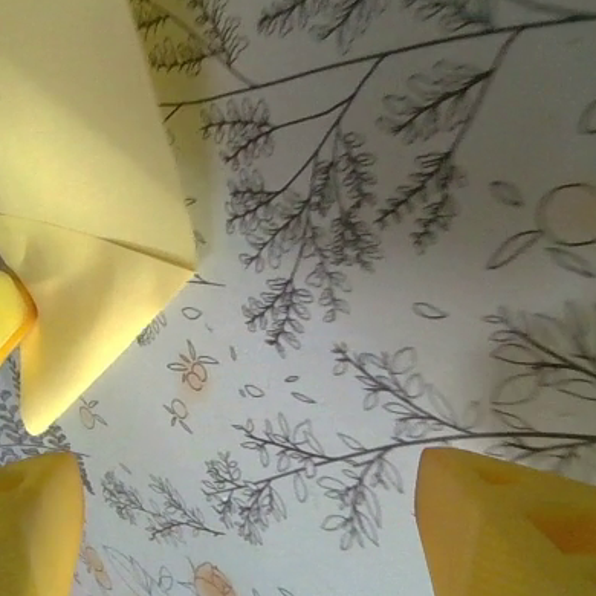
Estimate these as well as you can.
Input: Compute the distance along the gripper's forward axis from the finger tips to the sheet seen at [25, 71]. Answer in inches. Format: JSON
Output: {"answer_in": 3.2}
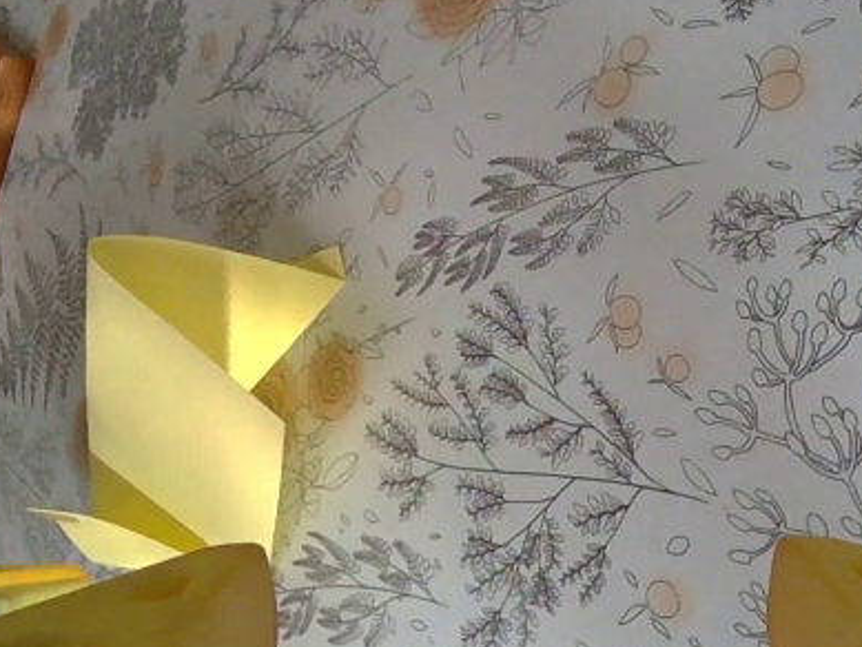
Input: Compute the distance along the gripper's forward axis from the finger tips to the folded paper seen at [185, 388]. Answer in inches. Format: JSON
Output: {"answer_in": 6.0}
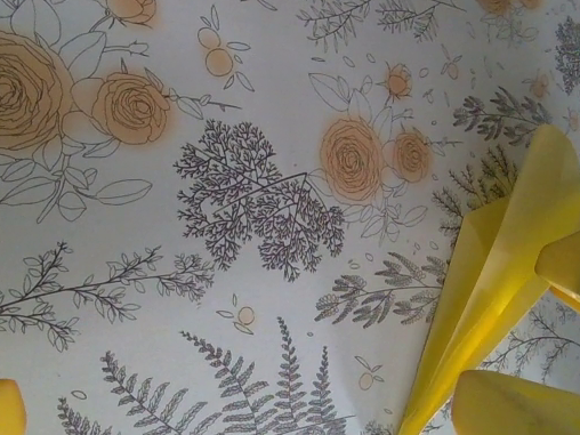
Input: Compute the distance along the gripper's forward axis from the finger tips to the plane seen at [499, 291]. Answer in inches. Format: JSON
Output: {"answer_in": 5.2}
